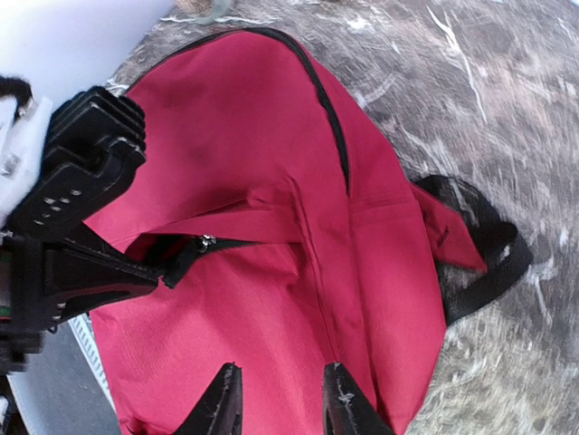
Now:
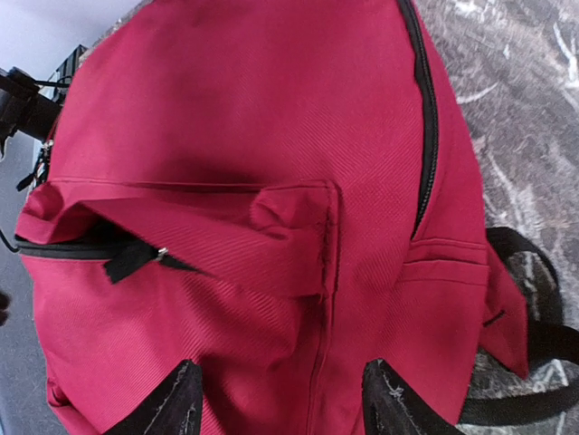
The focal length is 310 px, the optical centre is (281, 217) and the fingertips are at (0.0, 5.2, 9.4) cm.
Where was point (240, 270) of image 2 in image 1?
[253, 232]
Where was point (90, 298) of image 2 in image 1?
[157, 306]
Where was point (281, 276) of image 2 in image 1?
[276, 231]
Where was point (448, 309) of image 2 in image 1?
[398, 237]
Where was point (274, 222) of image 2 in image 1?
[263, 204]
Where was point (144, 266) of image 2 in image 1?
[194, 262]
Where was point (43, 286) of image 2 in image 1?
[117, 315]
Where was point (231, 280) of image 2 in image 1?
[249, 242]
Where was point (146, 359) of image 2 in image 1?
[208, 340]
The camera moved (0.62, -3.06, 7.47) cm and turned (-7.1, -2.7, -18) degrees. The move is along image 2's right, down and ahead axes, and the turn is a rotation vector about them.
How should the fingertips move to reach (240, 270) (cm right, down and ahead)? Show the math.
In image 1: (253, 232)
Lens distortion: small
With the camera's turn undone = (253, 232) rotated by (7.1, 2.7, 18) degrees = (270, 187)
Disparity in y = 187 - 270 = -83 px
Pixels from centre = 187 - 217 = -30 px
Depth = (focal length × move down - pixels from centre × move ahead) / disparity = (310 × (-3.06) - (-30) × 7.47) / (-83) = (-948.6 - (-224.1)) / (-83) = -724.5 / (-83) = 8.7 cm
Right of the camera = (x - centre x) × depth / focal length = (240 - 281) × 8.7 / 310 = -1.2 cm
Down from the camera = (y - centre y) × depth / focal length = (270 - 217) × 8.7 / 310 = 1.5 cm
Offset = (right, down, depth) - fingertips = (-1.2, 1.5, 8.7) - (0.0, 5.2, 9.4) = (-1.2, -3.7, -0.7) cm
Between the fingers? no
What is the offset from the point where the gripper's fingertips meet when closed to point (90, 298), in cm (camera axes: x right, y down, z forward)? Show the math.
In image 1: (157, 306)
Lens distortion: too large to triangulate
Estimated depth ≈ 13.0 cm
Right of the camera ≈ -9.4 cm
Down from the camera ≈ 4.0 cm
Offset = (right, down, depth) - fingertips = (-9.4, 4.0, 13.0) - (0.0, 5.2, 9.4) = (-9.4, -1.2, 3.6) cm
Between the fingers? no
